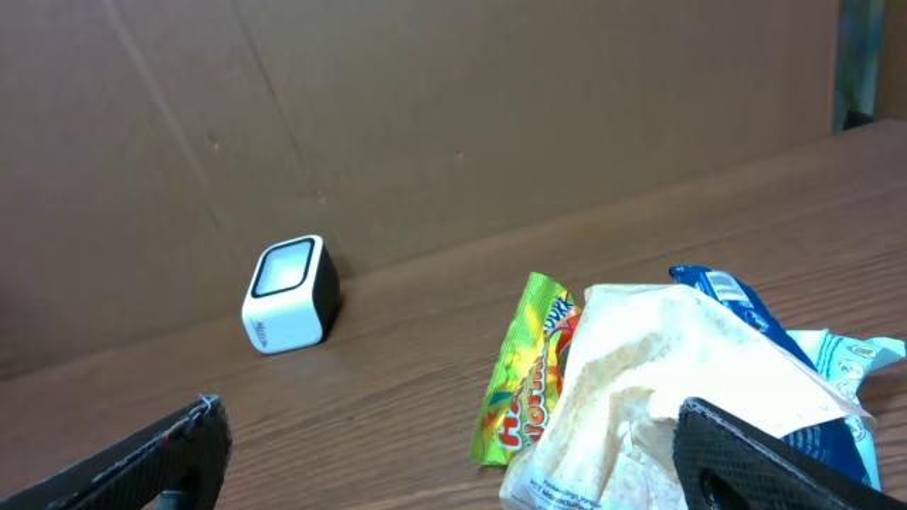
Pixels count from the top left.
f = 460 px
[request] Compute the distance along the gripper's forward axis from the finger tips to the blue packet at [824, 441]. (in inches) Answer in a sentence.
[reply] Ignoring sideways offset, the blue packet at [824, 441] is ahead of the fingertips along the approach axis by 2.6 in.
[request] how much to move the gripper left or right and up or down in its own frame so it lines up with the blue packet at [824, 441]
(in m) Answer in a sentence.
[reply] In the end effector's frame, pointing the fingers straight at the blue packet at [824, 441] calls for a shift of 0.153 m to the right and 0.077 m down.
